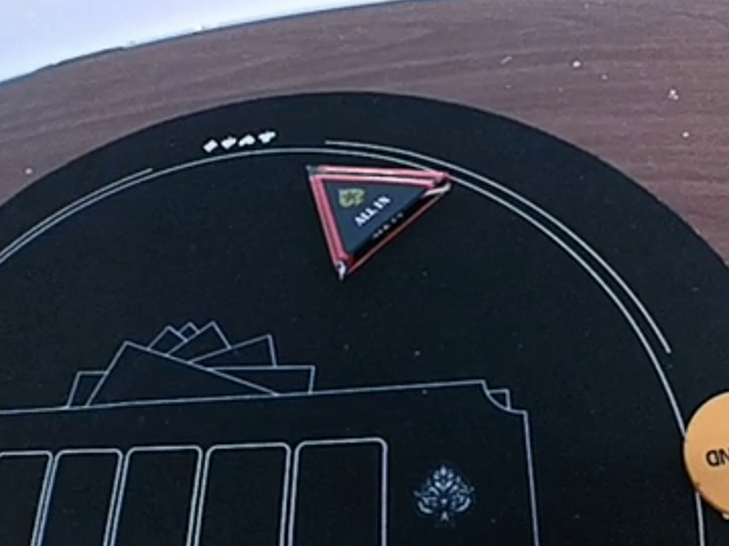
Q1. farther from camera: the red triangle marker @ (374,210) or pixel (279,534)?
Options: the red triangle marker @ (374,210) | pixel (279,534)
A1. the red triangle marker @ (374,210)

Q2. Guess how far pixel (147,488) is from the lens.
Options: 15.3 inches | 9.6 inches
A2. 9.6 inches

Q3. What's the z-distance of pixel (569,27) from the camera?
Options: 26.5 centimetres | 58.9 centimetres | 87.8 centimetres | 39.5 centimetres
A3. 39.5 centimetres

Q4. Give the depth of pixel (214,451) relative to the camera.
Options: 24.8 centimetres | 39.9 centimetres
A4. 24.8 centimetres

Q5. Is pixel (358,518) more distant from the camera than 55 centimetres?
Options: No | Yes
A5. No

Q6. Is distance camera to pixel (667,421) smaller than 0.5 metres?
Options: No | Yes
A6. Yes

